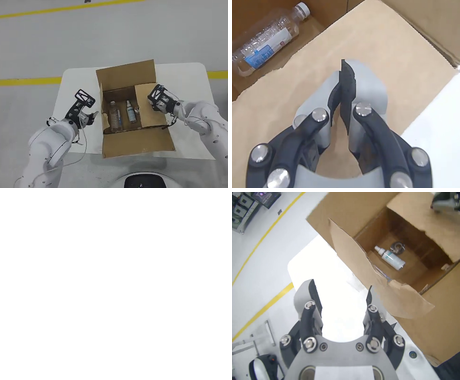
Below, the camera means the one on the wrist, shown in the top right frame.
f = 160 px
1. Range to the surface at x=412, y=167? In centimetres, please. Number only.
7.0
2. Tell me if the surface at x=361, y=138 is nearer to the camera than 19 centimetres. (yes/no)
yes
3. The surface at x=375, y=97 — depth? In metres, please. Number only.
0.099
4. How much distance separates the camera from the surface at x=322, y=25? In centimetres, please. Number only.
33.3
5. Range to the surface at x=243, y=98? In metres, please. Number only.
0.140
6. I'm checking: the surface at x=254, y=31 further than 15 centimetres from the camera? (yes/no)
yes
